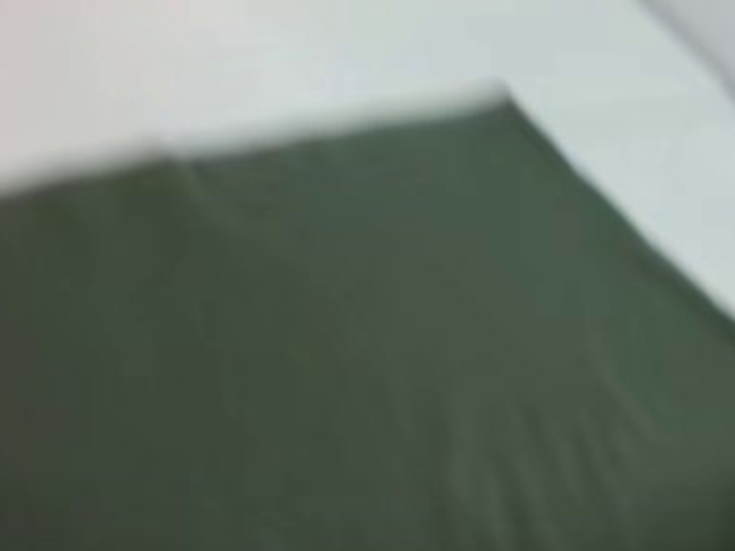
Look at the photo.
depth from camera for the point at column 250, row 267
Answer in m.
0.492
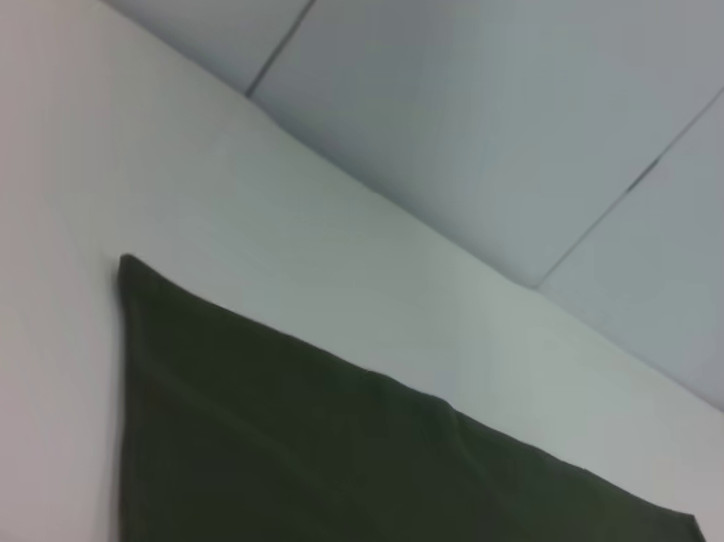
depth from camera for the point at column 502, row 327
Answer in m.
0.762
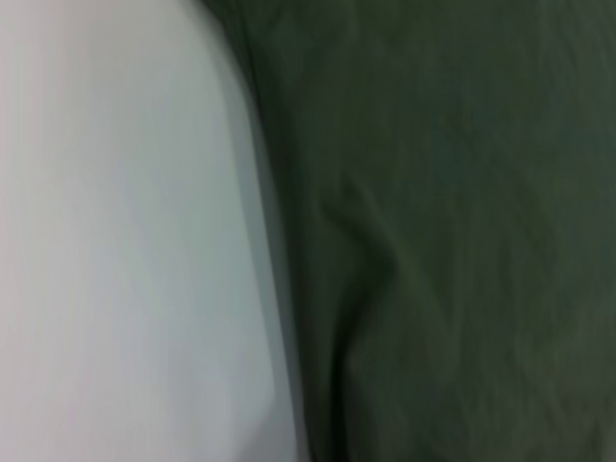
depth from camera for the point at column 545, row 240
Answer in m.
0.323
